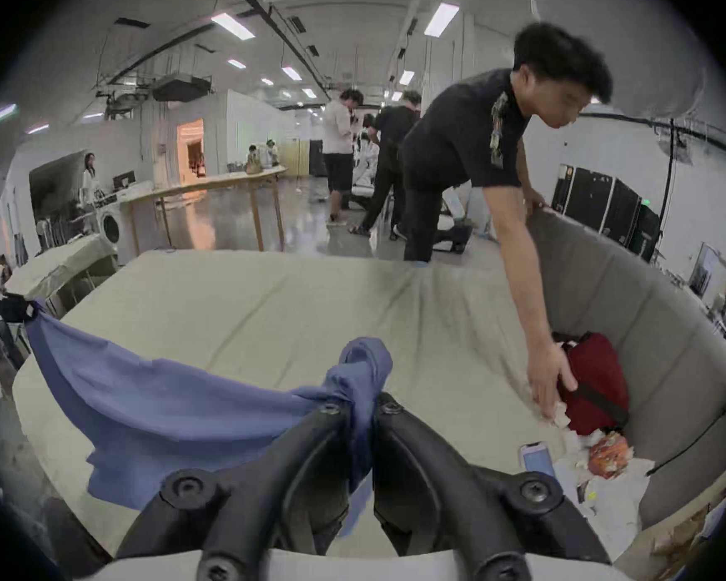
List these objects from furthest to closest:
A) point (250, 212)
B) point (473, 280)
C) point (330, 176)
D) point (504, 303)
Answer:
point (250, 212), point (330, 176), point (473, 280), point (504, 303)

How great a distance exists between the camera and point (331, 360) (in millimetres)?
512

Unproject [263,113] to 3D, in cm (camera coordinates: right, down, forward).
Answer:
(-311.5, -554.4, 566.2)

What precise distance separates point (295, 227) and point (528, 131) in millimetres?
3030

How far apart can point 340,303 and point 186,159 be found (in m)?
8.218

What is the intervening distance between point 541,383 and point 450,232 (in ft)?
6.620

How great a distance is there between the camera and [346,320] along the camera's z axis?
24.98 inches

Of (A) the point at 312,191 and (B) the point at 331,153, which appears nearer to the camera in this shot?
(B) the point at 331,153

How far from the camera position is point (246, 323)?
59.4cm

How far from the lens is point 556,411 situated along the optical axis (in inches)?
14.47

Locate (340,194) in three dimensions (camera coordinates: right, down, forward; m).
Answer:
(-0.259, -1.095, 2.573)

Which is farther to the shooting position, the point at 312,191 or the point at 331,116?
the point at 312,191

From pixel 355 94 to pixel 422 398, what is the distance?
278.4cm

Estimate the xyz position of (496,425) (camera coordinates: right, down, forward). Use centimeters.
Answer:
(26.6, 26.8, 37.3)

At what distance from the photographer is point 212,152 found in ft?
16.813

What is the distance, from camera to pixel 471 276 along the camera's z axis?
0.916 m

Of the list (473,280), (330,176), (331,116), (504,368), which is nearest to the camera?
(504,368)

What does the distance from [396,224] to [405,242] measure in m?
0.221

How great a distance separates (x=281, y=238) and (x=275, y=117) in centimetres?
624.5

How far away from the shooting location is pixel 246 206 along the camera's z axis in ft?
13.220

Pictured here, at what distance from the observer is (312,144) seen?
21.057 ft

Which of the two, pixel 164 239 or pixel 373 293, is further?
pixel 164 239

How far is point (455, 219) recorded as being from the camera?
2222 mm
